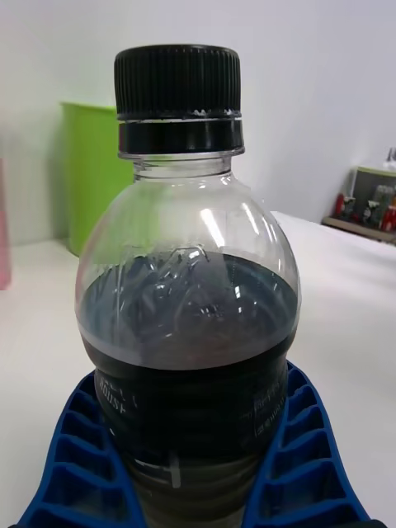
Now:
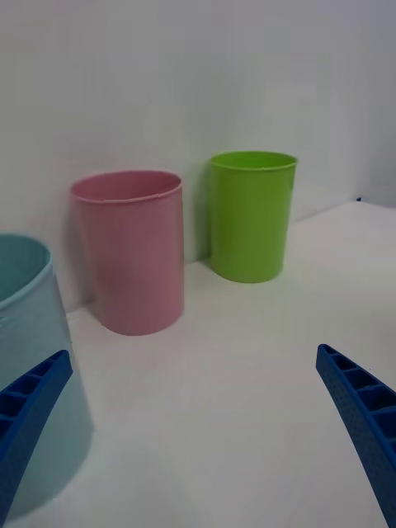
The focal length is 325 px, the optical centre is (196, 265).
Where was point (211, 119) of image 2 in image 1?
[72, 54]
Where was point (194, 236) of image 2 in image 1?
[49, 205]
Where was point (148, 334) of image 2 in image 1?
out of view
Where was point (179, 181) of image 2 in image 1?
out of view
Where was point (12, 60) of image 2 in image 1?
out of view
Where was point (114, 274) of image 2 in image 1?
out of view
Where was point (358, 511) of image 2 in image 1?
out of view
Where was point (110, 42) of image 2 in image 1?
out of view
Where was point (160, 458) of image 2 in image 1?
out of view
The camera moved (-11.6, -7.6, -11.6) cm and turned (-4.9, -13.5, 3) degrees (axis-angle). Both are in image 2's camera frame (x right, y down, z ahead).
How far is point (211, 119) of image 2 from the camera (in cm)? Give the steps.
Same point in image 1: (72, 54)
Lens distortion: small
With the camera's turn undone = (72, 54) rotated by (4.9, 13.5, -3) degrees = (138, 33)
Disparity in y = 33 - 119 = -86 px
Pixels from centre = 33 - 265 = -232 px
Depth = (focal length × move down - pixels from centre × move ahead) / disparity = (325 × (-7.6) - (-232) × (-11.6)) / (-86) = (-2470 - 2691.2) / (-86) = -5161.2 / (-86) = 60.0 cm
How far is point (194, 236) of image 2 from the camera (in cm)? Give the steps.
Same point in image 1: (49, 205)
Lens distortion: small
With the camera's turn undone = (49, 205) rotated by (4.9, 13.5, -3) degrees = (129, 187)
Disparity in x = 129 - 194 = -65 px
Pixels from centre = 129 - 196 = -67 px
Depth = (focal length × move right - pixels from centre × move ahead) / disparity = (325 × (-11.6) - (-67) × (-11.6)) / (-65) = (-3770 - 777.2) / (-65) = -4547.2 / (-65) = 70.0 cm
